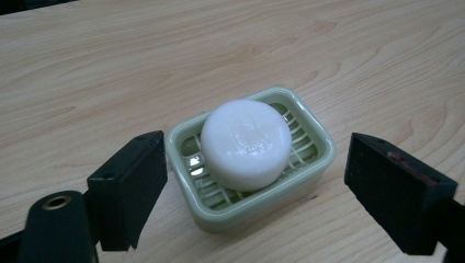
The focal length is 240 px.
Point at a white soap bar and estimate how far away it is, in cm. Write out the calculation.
Location: (246, 139)
Edge pixels: (201, 145), (291, 145)
Size in the image = 291 - 201 = 90 px
Physical size ~ 6.2 cm
Depth = focal length * physical size / size in the image = 240 * 6.2 / 90 = 16.5 cm
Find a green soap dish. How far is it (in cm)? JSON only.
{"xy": [223, 207], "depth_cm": 17.3}
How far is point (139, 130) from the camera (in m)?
0.220
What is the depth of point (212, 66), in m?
0.266
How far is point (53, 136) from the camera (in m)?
0.212
